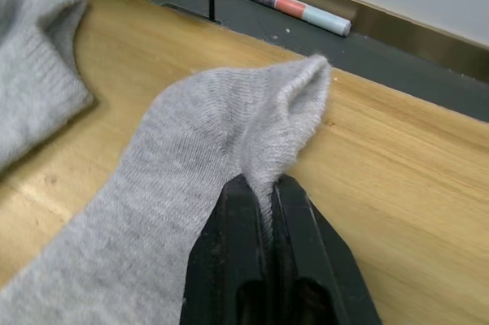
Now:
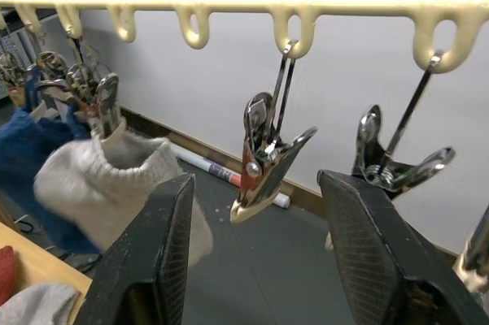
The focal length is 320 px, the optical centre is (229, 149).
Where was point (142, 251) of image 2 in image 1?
on the gripper
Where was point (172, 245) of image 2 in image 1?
on the gripper
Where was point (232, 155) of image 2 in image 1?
out of view
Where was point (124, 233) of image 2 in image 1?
on the gripper
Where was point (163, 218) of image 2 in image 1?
on the gripper
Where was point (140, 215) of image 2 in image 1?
on the gripper
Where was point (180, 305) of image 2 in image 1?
on the gripper
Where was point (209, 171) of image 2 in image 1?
out of view
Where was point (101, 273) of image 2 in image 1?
on the gripper
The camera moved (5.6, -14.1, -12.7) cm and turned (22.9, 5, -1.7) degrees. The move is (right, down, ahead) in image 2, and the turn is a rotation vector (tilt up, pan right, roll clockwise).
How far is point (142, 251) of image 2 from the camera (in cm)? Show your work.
In image 1: it moves with the camera, so can't triangulate
Estimated depth ~ 6.5 cm
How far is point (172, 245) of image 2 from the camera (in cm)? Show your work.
In image 1: it moves with the camera, so can't triangulate
Estimated depth ~ 7.0 cm
